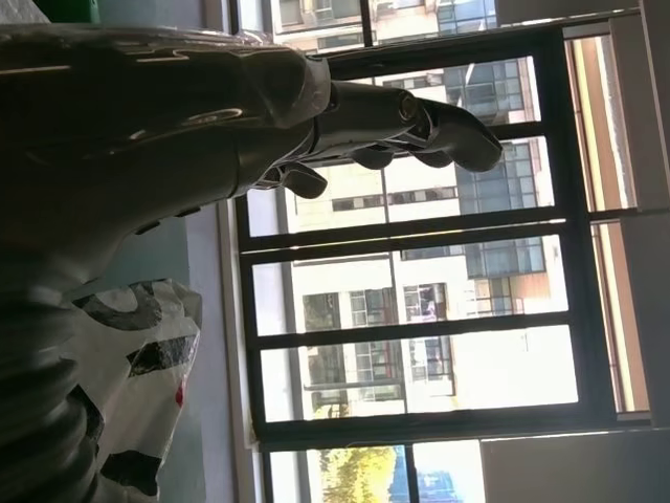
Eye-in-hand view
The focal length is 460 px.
Q: camera to point x=665, y=263 distance pls
A: Approximately 6.8 feet.
Q: Point x=478, y=107 and point x=498, y=449: which one is nearer to the camera?
A: Point x=498, y=449.
Q: I'm wondering how far point x=665, y=263 is from point x=498, y=449.
A: Approximately 3.9 feet.
Q: Who is nearer to the camera, point x=634, y=293 or point x=289, y=445?
A: Point x=634, y=293.
Q: What's the camera depth reading for point x=242, y=412?
A: Approximately 8.3 feet.
Q: How far is point x=201, y=253 from me, looking through this camera?
A: Approximately 7.7 feet.
Q: distance from point x=289, y=445 to point x=634, y=293?
A: Approximately 6.5 feet.
